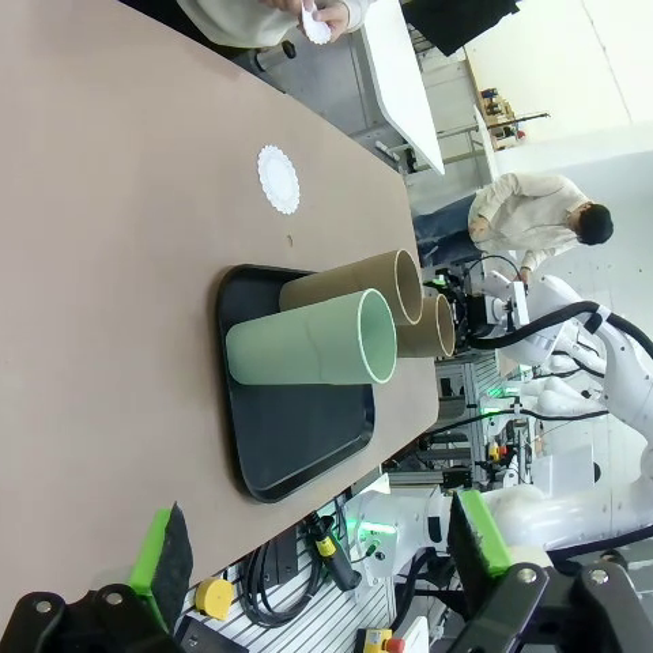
In the real world, how long is the mint green cup located at (336, 340)? Answer in cm. Reply in plain English. Answer: 17.0 centimeters, roughly.
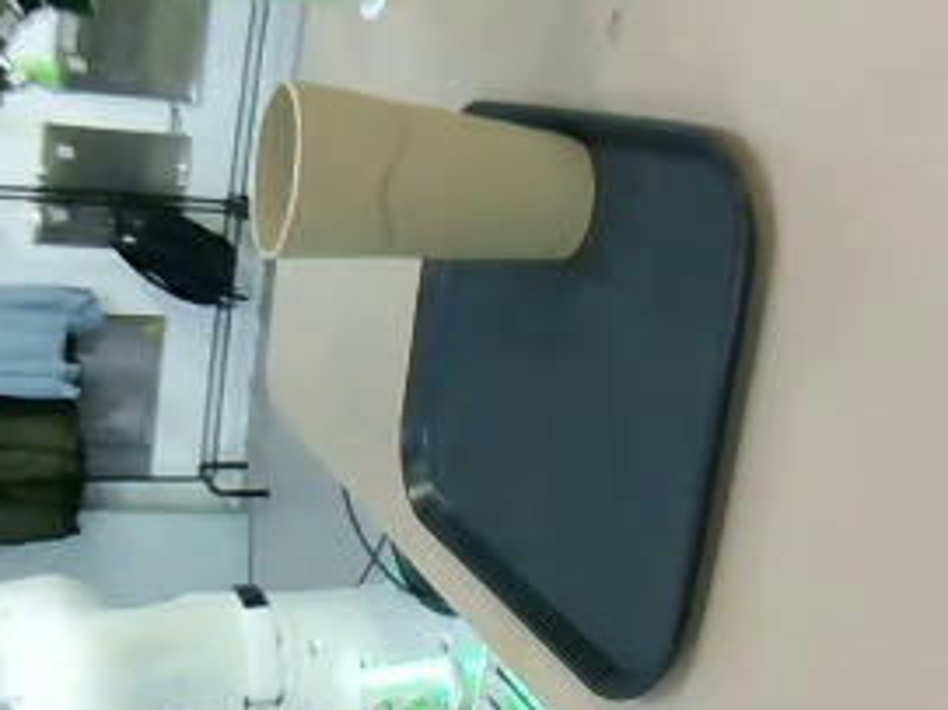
In the real world, how long is the brown cup located at (358, 173)? Answer in cm. Reply in plain English. Answer: 16.7 centimeters, roughly.
